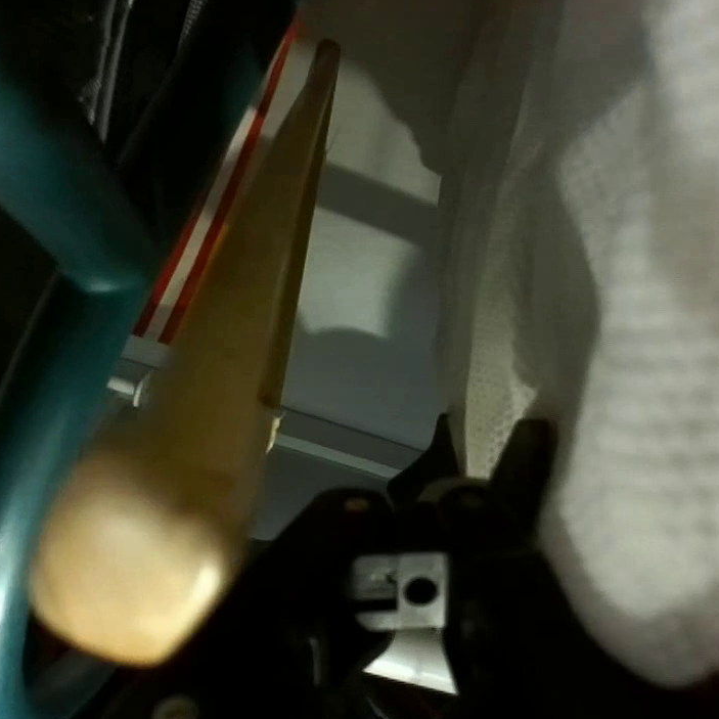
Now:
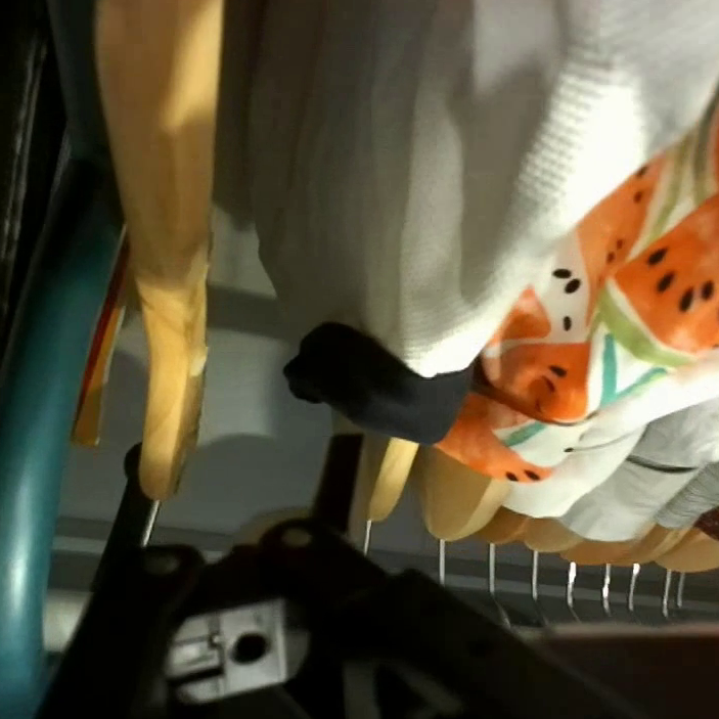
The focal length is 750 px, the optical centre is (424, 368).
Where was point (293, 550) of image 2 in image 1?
on the gripper
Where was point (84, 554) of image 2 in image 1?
hidden
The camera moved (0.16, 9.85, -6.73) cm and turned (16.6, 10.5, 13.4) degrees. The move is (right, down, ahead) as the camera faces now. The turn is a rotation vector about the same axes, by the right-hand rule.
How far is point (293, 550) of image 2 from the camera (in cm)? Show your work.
Match in image 1: it moves with the camera, so can't triangulate
Depth ~ 11.6 cm
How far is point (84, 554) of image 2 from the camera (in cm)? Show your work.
Match in image 1: hidden, so can't triangulate
Depth ~ 52.1 cm
